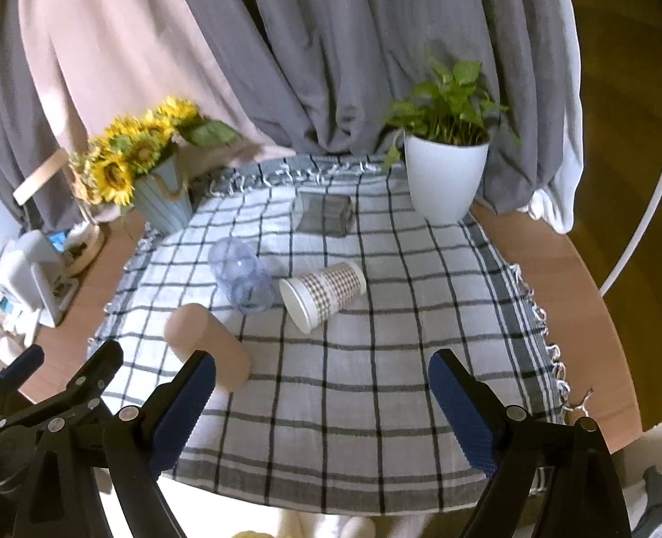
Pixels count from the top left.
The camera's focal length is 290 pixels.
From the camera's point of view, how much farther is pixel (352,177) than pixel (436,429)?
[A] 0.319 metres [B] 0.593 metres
[A] 0.319 metres
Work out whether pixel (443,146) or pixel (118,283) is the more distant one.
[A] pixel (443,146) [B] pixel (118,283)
[B] pixel (118,283)
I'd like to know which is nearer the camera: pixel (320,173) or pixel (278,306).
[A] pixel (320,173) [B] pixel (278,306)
[B] pixel (278,306)
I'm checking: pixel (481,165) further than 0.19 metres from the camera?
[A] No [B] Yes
[B] Yes
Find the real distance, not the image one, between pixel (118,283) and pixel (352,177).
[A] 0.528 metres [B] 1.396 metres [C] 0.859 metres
[A] 0.528 metres
